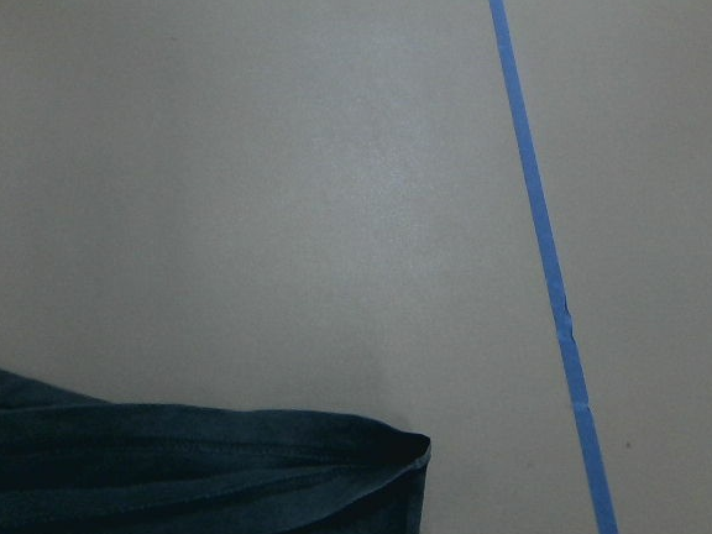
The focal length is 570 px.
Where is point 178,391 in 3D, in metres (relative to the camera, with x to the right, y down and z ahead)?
(-0.088, 0.062, 0.288)

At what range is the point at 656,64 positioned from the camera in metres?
0.394

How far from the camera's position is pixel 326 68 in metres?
0.367

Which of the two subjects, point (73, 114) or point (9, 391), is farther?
point (73, 114)

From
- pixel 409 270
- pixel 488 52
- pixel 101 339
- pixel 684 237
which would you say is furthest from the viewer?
pixel 488 52

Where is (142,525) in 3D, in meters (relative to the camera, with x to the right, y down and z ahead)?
(-0.095, 0.116, 0.258)

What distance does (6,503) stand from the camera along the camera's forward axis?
257 millimetres

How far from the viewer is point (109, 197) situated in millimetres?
322

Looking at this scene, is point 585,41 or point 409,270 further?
point 585,41

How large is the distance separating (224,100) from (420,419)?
0.221m

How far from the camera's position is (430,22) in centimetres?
38.9

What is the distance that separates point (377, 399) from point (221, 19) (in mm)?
262

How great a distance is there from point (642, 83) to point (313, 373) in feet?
0.978

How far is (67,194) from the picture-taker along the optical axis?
32.0 centimetres

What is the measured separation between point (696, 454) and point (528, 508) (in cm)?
9.9

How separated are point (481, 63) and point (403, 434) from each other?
24.7cm

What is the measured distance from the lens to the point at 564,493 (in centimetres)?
28.5

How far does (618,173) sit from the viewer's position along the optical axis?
358 mm

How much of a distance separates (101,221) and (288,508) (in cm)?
18.1

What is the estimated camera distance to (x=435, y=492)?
0.280 m

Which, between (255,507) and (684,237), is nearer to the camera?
(255,507)

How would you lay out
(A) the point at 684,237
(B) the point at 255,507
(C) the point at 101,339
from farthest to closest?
(A) the point at 684,237, (C) the point at 101,339, (B) the point at 255,507

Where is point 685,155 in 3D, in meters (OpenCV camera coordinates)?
(0.216, -0.073, 0.368)
